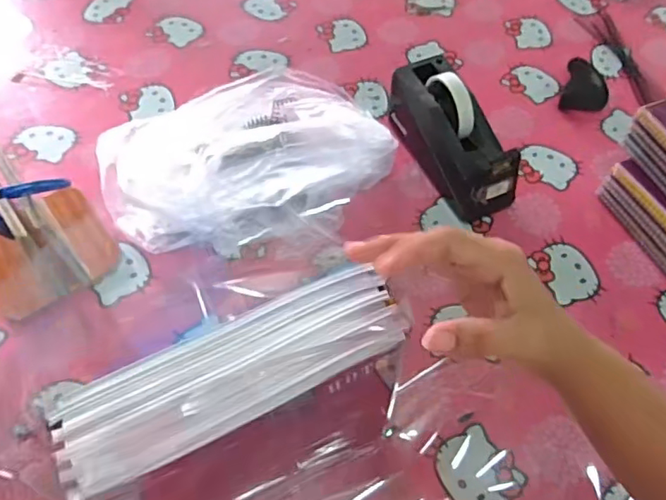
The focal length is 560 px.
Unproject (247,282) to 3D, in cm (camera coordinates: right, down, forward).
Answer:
(-10.1, 3.8, 66.8)

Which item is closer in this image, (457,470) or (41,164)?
(457,470)

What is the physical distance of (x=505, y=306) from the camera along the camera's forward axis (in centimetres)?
30.0

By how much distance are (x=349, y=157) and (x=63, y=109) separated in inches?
17.10

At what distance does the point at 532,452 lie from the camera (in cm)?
53.8

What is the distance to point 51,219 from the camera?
68.4 centimetres

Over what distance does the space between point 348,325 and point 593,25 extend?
806mm

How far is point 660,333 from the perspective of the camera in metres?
0.600

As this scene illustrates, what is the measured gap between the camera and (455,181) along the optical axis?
26.11 inches

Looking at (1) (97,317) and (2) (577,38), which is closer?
(1) (97,317)

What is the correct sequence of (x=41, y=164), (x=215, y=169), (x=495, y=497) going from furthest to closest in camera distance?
(x=41, y=164) > (x=215, y=169) > (x=495, y=497)

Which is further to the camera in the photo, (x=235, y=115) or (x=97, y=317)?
(x=235, y=115)

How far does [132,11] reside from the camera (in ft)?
3.045

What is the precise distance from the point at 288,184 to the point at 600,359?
15.96 inches

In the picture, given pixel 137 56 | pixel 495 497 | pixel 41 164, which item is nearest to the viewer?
pixel 495 497

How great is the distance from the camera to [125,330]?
633mm

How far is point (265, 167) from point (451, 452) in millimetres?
347

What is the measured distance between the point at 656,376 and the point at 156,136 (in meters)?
0.624

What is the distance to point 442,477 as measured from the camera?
53.0 centimetres

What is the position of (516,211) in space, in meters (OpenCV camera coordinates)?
(0.233, -0.049, 0.695)

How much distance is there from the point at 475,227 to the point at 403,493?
0.326 metres

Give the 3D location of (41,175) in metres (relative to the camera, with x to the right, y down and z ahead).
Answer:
(-0.369, -0.094, 0.733)

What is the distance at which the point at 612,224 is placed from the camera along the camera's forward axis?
0.683 m
